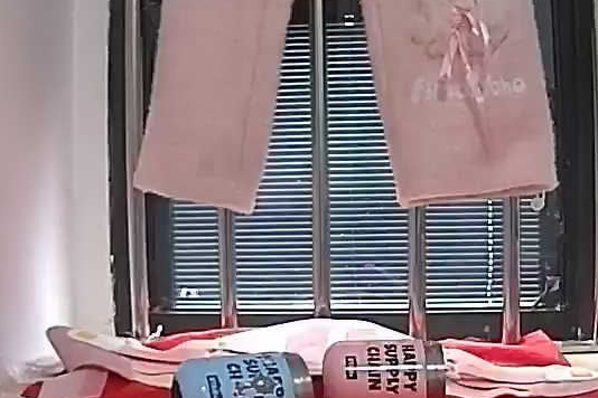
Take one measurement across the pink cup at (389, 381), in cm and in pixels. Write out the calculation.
Physical size ≈ 12.1 cm
Edges: (320, 381), (446, 381)
Apparent size = 446 - 320 = 126 px
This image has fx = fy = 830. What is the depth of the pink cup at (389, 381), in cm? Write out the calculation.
Depth = focal length × physical size / apparent size = 830 × 12.1 / 126 = 79.7 cm
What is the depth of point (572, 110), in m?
1.140
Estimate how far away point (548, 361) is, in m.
1.036
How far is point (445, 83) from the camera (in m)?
1.019
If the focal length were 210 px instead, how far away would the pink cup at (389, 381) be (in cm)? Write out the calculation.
Depth = focal length × physical size / apparent size = 210 × 12.1 / 126 = 20.2 cm
